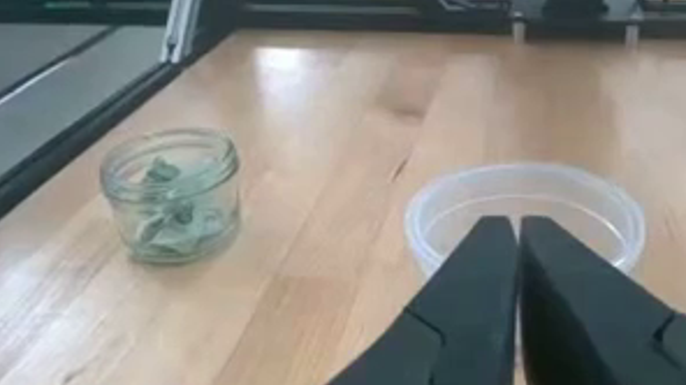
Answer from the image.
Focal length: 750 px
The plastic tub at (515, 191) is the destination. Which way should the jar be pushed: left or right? Right.
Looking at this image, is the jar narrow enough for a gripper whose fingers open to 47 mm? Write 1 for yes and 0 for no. 0
